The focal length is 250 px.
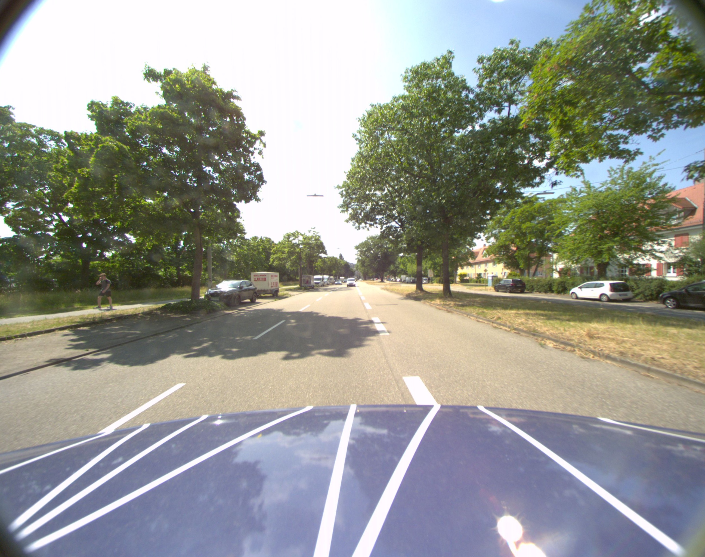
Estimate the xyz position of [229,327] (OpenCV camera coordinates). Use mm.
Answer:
(-4669, 1739, 9328)

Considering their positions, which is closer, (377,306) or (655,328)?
(655,328)

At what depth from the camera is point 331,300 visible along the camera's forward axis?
1904 cm

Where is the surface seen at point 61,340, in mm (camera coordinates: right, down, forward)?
(-8607, 1740, 7275)

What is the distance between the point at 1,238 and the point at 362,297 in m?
31.2

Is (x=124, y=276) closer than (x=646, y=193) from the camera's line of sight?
No

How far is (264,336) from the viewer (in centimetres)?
764

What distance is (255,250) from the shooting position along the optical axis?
49.0 meters

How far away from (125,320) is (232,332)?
5.28 meters

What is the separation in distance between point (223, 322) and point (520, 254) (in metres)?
33.7

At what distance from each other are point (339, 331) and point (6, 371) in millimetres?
7185

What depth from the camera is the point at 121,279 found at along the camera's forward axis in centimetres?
2783

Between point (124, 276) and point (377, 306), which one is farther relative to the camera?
point (124, 276)

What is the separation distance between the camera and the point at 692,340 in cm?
525

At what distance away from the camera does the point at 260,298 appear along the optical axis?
22227 millimetres

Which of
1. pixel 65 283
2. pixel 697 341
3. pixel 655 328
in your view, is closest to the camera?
pixel 697 341

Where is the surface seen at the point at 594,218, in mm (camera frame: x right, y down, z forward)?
(20145, -5278, 20726)

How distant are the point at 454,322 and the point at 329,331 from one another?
4.60 metres

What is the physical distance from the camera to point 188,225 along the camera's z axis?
450 inches

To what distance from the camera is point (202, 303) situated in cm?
1264

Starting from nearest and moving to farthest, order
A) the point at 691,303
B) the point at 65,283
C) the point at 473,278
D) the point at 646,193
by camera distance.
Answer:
the point at 691,303 → the point at 646,193 → the point at 65,283 → the point at 473,278

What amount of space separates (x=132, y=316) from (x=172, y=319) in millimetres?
1540

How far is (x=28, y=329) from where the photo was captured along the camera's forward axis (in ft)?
26.4
